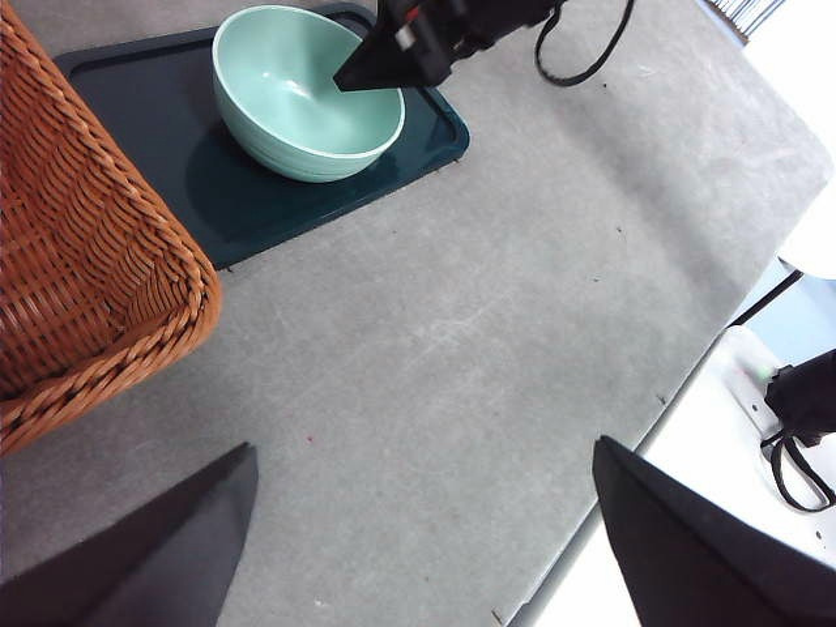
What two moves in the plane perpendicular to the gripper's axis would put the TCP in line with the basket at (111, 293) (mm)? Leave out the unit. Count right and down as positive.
[-159, 24]

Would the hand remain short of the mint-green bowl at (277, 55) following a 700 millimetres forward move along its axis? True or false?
False

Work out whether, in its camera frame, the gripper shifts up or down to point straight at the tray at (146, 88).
up

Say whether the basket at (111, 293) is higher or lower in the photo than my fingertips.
Higher

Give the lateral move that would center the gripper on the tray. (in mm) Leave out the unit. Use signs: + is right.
-179

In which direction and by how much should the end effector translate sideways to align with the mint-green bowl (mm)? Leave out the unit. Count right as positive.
-103

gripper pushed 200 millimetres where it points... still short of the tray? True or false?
True

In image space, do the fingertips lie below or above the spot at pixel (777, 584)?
Above

